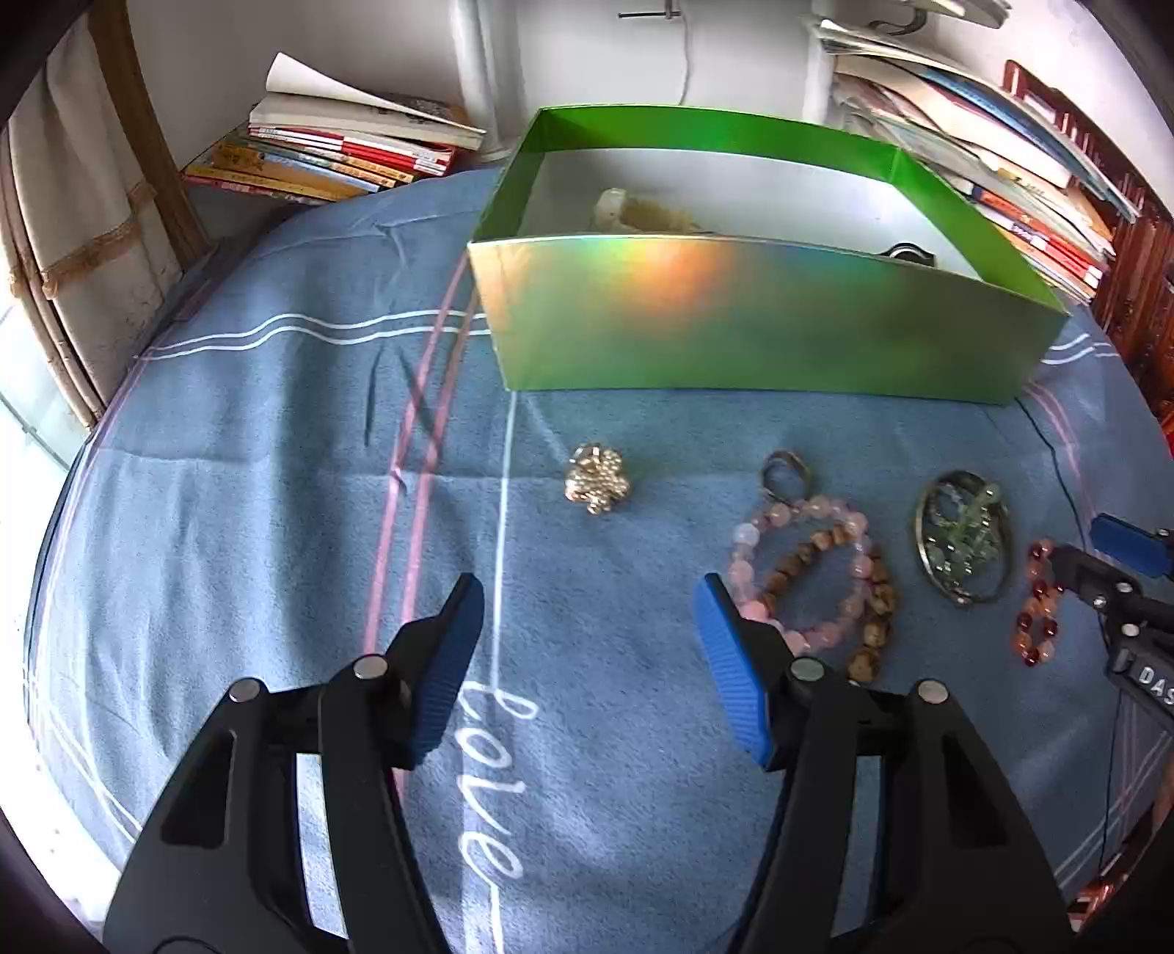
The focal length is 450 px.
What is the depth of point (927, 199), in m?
0.20
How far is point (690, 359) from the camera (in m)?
0.17
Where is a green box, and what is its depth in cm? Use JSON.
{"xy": [770, 323], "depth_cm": 14.8}
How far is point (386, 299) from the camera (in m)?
0.24
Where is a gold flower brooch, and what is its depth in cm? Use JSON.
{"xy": [596, 479], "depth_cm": 15.0}
